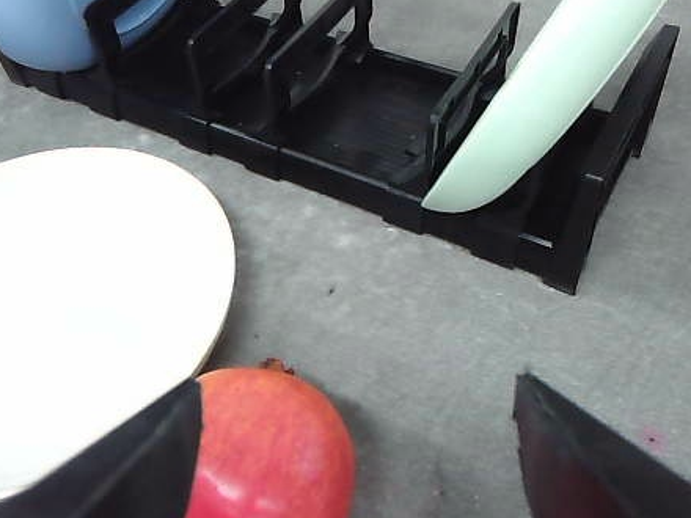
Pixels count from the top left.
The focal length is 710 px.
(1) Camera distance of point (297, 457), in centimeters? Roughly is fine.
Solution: 24 cm
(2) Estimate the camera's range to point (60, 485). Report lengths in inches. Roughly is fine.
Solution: 3 in
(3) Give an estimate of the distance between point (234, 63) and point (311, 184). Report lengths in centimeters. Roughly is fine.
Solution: 11 cm
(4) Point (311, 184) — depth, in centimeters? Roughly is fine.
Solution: 40 cm
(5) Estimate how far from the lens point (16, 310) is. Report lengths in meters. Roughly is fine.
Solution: 0.37 m
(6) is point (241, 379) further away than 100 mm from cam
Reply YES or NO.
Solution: YES
